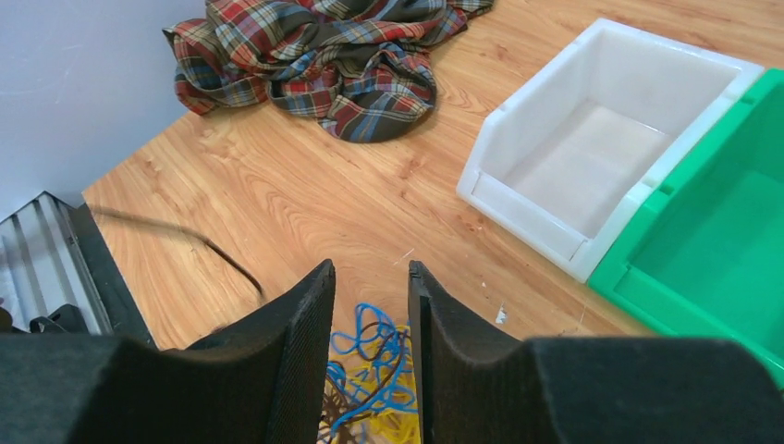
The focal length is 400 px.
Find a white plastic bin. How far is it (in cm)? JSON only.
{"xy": [583, 141], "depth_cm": 35.8}
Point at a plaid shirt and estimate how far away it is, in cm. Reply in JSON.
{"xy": [324, 55], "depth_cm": 42.1}
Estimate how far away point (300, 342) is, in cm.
8.7
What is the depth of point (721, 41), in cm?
38.1
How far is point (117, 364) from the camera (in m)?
0.034
